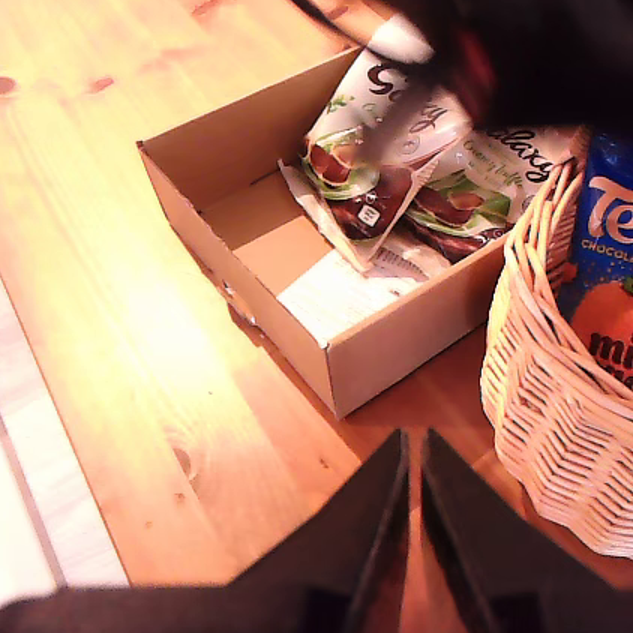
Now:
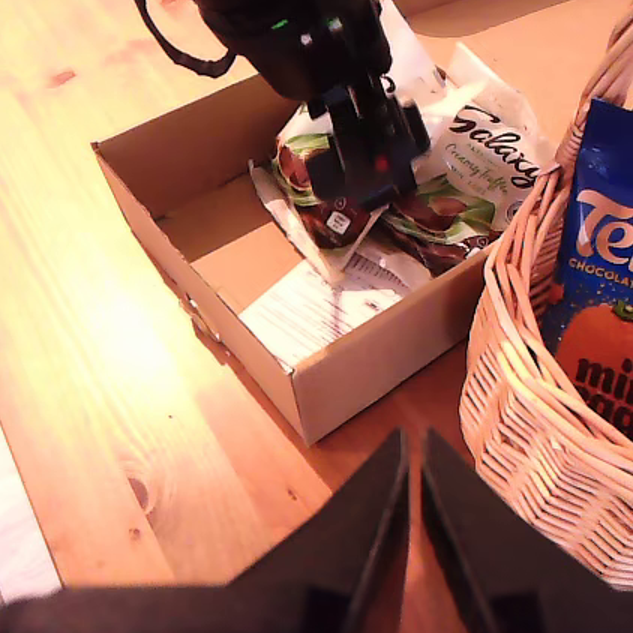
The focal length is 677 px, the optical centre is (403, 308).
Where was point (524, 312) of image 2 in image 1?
[541, 285]
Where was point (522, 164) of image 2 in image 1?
[537, 159]
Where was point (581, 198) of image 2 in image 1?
[592, 184]
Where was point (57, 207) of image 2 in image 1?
[100, 204]
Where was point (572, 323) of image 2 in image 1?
[584, 299]
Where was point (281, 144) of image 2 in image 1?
[311, 143]
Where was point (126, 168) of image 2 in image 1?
[169, 165]
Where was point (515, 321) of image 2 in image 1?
[533, 293]
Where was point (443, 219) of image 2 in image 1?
[461, 213]
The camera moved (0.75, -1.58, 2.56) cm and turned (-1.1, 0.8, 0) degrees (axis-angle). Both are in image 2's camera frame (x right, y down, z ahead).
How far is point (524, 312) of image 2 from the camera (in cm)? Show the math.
Same point in image 1: (541, 285)
Lens distortion: small
With the camera's turn undone = (541, 285) rotated by (1.1, -0.8, 0) degrees = (531, 272)
Parallax in y = 272 − 312 = -40 px
Pixels from centre = 272 − 308 = -36 px
Depth = (focal length × move down − pixels from centre × move ahead) ÷ parallax = (677 × (-1.58) − (-36) × 2.56) ÷ (-40) = (-1069.66 − (-92.16)) ÷ (-40) = -977.5 ÷ (-40) = 24.4 cm
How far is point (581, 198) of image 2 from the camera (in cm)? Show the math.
Same point in image 1: (592, 184)
Lens distortion: small
With the camera's turn undone = (592, 184) rotated by (1.1, -0.8, 0) degrees = (583, 171)
Parallax in y = 171 − 198 = -27 px
Pixels from centre = 171 − 308 = -137 px
Depth = (focal length × move down − pixels from centre × move ahead) ÷ parallax = (677 × (-1.58) − (-137) × 2.56) ÷ (-27) = (-1069.66 − (-350.72)) ÷ (-27) = -718.94 ÷ (-27) = 26.6 cm
